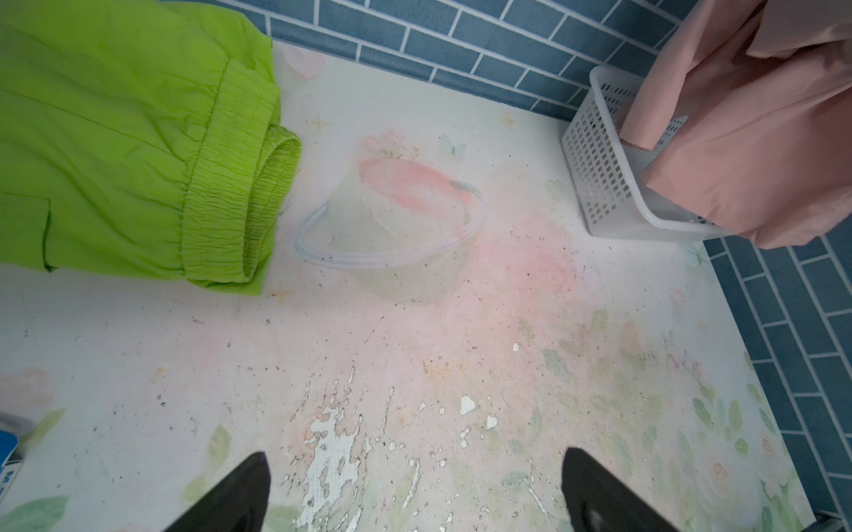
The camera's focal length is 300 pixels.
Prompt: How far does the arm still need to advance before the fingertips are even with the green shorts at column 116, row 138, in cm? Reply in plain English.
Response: The remaining forward travel before the fingers are even with the green shorts at column 116, row 138 is 20.8 cm.

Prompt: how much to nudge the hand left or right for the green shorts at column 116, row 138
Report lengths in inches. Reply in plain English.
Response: The left-right offset of the green shorts at column 116, row 138 with respect to the end effector is 9.3 in left.

